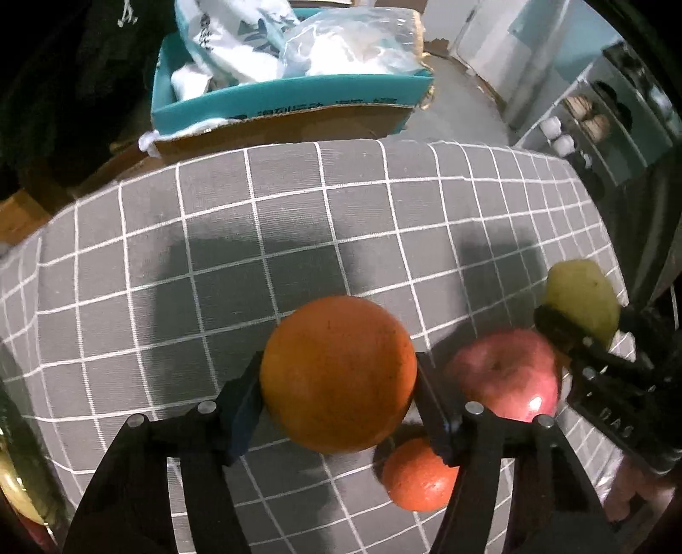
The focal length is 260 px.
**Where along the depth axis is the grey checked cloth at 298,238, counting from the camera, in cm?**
14.2 centimeters from the camera.

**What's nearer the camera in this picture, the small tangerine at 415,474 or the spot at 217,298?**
Looks like the small tangerine at 415,474.

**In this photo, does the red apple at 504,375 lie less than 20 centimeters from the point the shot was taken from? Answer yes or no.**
yes

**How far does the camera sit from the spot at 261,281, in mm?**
135 millimeters from the camera.

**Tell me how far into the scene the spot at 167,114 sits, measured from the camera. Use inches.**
Maybe 6.8 inches.

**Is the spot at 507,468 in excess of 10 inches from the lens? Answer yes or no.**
no

